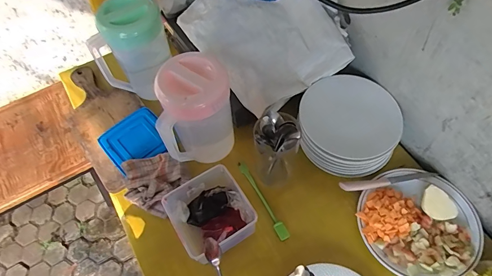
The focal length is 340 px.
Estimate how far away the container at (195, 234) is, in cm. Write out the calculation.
Edge pixels: (176, 234), (243, 192)
Real span across the line of sight ≈ 14.9 cm
Span in the image = √((243 - 176)² + (234 - 192)²) = 79 px
Depth = focal length × real span / span in the image = 340 × 14.9 / 79 = 64.1 cm
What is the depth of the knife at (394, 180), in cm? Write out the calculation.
Edge pixels: (340, 188), (438, 174)
Real span across the line of sight ≈ 20.0 cm
Span in the image = √((438 - 340)² + (188 - 174)²) = 99 px
Depth = focal length × real span / span in the image = 340 × 20.0 / 99 = 68.7 cm
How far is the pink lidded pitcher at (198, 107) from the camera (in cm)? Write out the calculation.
Edge pixels: (195, 51), (195, 161)
Real span across the line of sight ≈ 21.3 cm
Span in the image = 161 - 51 = 110 px
Depth = focal length × real span / span in the image = 340 × 21.3 / 110 = 65.8 cm
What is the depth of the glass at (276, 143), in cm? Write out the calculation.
Edge pixels: (272, 110), (272, 185)
Real span across the line of sight ≈ 14.6 cm
Span in the image = 185 - 110 = 75 px
Depth = focal length × real span / span in the image = 340 × 14.6 / 75 = 66.2 cm
